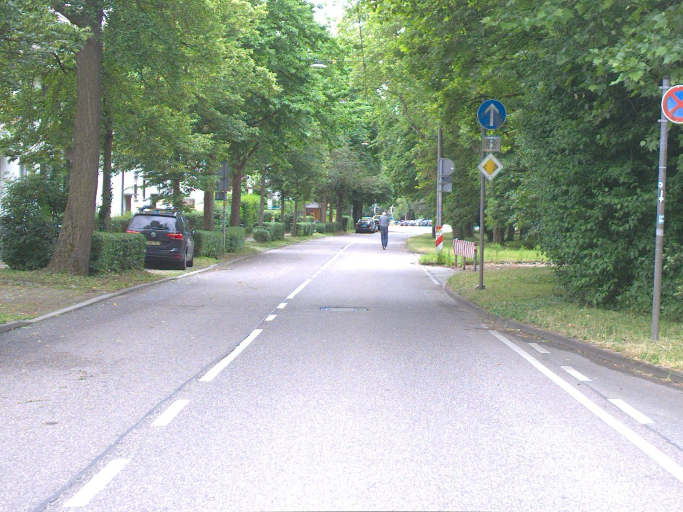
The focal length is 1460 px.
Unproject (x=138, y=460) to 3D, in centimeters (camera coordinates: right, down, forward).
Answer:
(-130, 131, 942)

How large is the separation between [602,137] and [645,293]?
2.43 m

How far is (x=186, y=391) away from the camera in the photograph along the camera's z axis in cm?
1318

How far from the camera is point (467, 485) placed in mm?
8618

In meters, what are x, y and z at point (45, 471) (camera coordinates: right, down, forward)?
(-1.82, 1.32, 9.05)

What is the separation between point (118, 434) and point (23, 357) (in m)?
6.21

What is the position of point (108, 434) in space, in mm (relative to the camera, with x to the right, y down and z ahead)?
(-1697, 1289, 10693)

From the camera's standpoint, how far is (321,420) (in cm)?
1135

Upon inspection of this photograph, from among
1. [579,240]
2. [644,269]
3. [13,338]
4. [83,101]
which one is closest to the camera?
[13,338]

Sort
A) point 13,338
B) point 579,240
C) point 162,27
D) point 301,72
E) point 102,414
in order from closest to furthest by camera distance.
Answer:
1. point 102,414
2. point 13,338
3. point 579,240
4. point 162,27
5. point 301,72

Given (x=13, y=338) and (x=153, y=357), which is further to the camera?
(x=13, y=338)

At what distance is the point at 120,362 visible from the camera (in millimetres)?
15994

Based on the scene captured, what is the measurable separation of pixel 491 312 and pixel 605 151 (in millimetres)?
4864

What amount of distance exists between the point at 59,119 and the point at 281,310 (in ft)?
30.4

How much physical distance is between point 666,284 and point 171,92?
1721cm

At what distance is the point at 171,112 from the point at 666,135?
64.1 feet

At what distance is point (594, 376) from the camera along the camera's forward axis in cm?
1511

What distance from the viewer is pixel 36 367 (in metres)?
15.4

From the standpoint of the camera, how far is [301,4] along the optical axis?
51.3 meters

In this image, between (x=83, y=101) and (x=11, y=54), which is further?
(x=83, y=101)

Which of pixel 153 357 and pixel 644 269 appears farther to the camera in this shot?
pixel 644 269

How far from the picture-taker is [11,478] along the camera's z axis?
876 centimetres

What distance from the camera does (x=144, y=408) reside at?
12.0m
